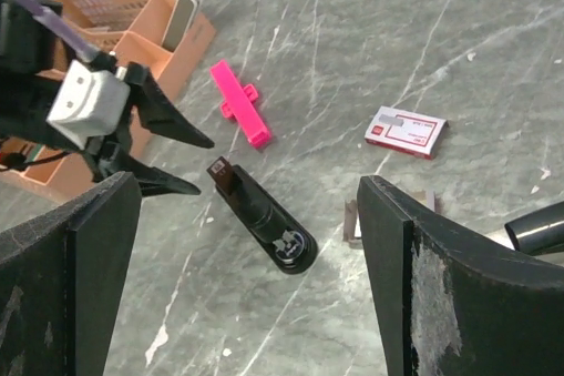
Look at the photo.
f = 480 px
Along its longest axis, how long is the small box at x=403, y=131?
6.6 centimeters
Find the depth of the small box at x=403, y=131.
44.7 centimeters
